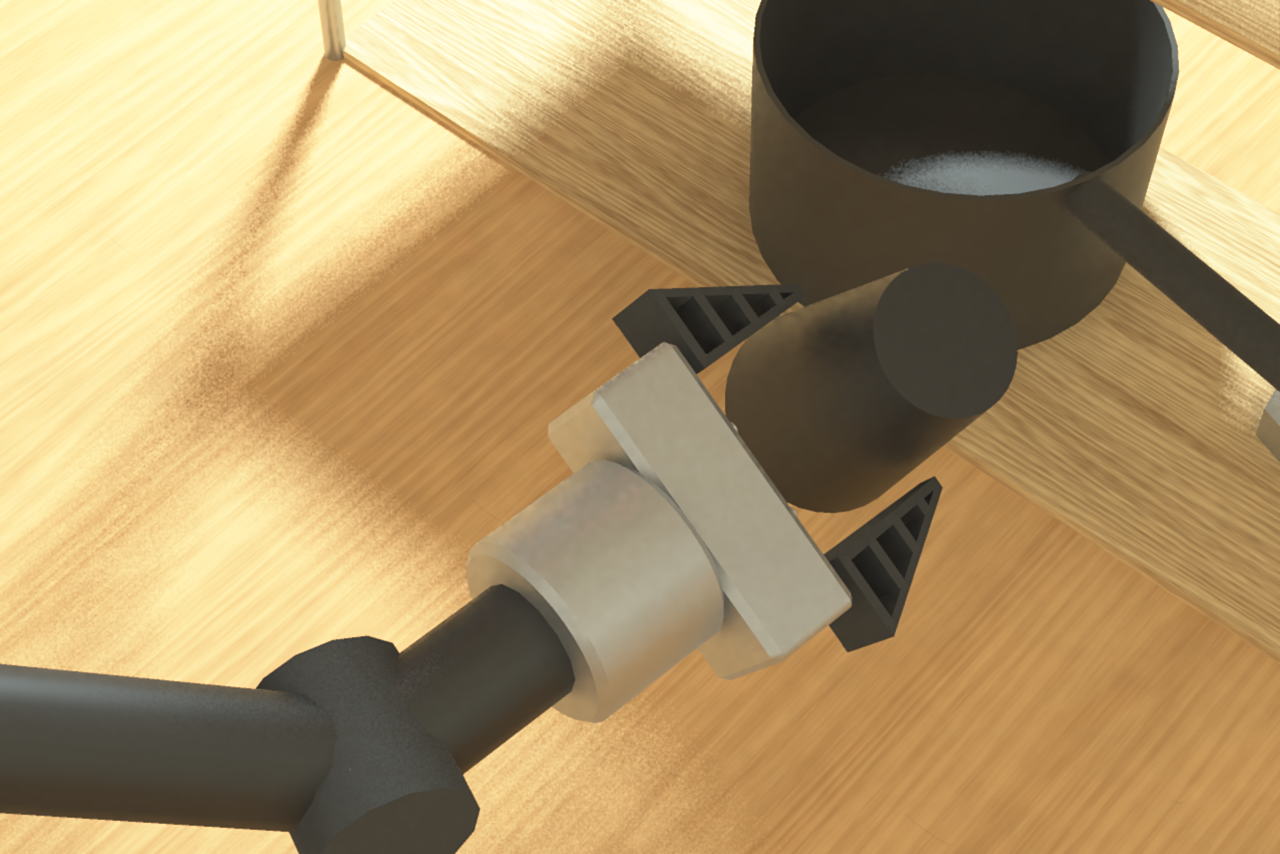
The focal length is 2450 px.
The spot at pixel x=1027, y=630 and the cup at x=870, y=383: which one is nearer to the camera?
The cup at x=870, y=383.
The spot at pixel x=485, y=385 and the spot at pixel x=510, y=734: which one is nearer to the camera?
The spot at pixel x=510, y=734.
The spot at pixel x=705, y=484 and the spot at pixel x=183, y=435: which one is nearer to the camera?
The spot at pixel x=705, y=484.
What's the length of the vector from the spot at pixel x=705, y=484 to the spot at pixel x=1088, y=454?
About 40.8 cm.
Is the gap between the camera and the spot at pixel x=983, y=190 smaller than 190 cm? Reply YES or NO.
YES.
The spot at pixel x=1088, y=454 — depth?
About 114.8 cm.
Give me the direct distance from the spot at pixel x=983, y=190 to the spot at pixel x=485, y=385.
About 27.7 cm.
